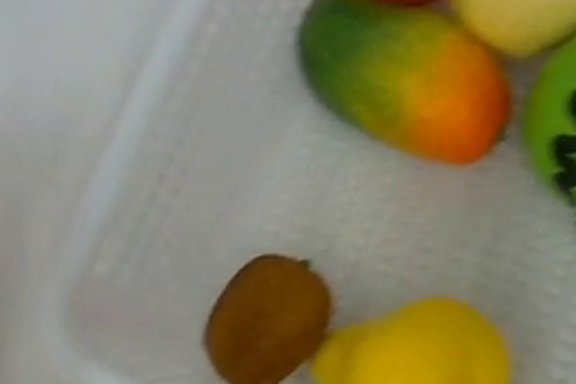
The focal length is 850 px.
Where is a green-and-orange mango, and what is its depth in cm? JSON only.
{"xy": [405, 72], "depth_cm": 39.3}
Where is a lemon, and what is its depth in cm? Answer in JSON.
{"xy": [418, 367], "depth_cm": 35.1}
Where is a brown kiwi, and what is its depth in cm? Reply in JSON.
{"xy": [266, 322], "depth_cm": 39.6}
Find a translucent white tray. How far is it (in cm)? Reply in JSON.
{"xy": [331, 220], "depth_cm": 45.1}
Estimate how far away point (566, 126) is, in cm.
35.2
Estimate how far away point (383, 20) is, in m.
0.404
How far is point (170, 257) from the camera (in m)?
0.436
